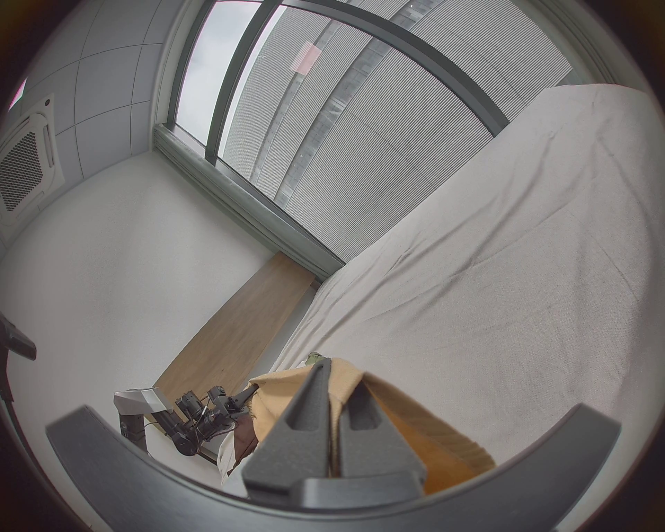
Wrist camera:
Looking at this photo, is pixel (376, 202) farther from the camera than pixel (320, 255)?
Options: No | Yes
No

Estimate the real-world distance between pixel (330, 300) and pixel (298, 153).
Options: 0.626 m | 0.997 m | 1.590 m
0.997 m

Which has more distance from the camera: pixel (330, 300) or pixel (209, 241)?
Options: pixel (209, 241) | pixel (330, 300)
pixel (209, 241)

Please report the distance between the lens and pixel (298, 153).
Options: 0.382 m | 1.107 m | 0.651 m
1.107 m

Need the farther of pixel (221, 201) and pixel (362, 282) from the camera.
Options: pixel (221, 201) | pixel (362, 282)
pixel (221, 201)

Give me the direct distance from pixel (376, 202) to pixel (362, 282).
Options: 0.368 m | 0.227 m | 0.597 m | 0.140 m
0.597 m

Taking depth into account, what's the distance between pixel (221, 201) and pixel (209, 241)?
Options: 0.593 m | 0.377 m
0.377 m

